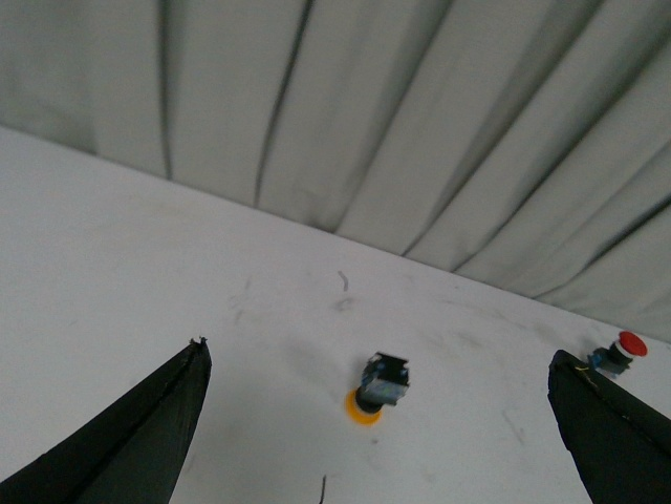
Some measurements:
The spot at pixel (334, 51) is 0.25 m above the table.
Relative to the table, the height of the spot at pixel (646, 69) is 0.34 m.
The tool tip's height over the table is 0.29 m.
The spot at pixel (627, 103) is 0.31 m above the table.
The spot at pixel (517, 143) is 0.23 m above the table.
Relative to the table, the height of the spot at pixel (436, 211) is 0.11 m.
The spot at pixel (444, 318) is 0.00 m above the table.
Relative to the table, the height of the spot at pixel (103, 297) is 0.00 m.
